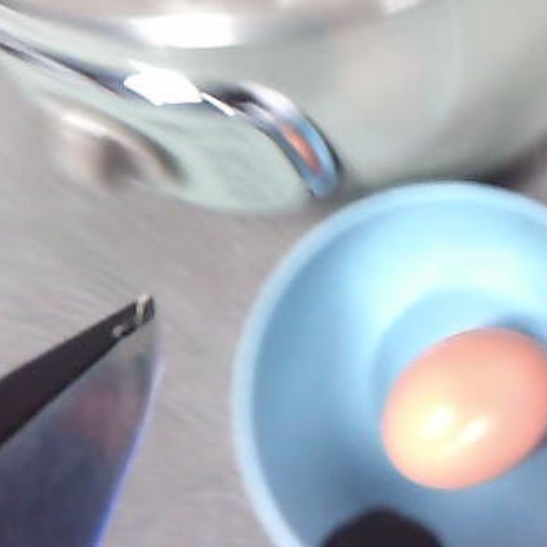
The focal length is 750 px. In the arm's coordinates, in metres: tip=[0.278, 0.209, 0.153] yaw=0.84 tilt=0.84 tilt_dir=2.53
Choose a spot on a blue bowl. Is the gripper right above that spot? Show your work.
Blue bowl: at (308, 325)
Going straight down, the gripper lands at: (412, 411)
Gap right in the image ~ -0.033 m
Gap up in the image ~ 0.027 m
Image right, in the arm's axes = (cos(yaw), sin(yaw)) = (cos(0.84), sin(0.84)) = (0.667, 0.745)
Image up, in the arm's axes = (-sin(yaw), cos(yaw)) = (-0.745, 0.667)
Move = gap right * image right + gap up * image up = -0.033 * (0.667, 0.745) + 0.027 * (-0.745, 0.667) = (-0.042, -0.007) m
Target = tip + move = (0.278, 0.209) + (-0.042, -0.007) = (0.236, 0.202) m
Length of the move = sqrt((-0.042)**2 + (-0.007)**2) = 0.043 m
Lined up (within 0.02 m)? 0.043 >= 0.02, so no
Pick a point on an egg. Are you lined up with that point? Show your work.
Egg: at (474, 407)
Going straight down, the gripper lands at: (412, 411)
Gap right in the image ~ 0.018 m
Gap up in the image ~ 0.001 m
Image right, in the arm's axes = (cos(yaw), sin(yaw)) = (cos(0.84), sin(0.84)) = (0.667, 0.745)
Image up, in the arm's axes = (-sin(yaw), cos(yaw)) = (-0.745, 0.667)
Move = gap right * image right + gap up * image up = 0.018 * (0.667, 0.745) + 0.001 * (-0.745, 0.667) = (0.011, 0.014) m
Target = tip + move = (0.278, 0.209) + (0.011, 0.014) = (0.289, 0.223) m
Length of the move = sqrt(0.011**2 + 0.014**2) = 0.018 m
Lined up (within 0.02 m)? 0.018 < 0.02, so yes
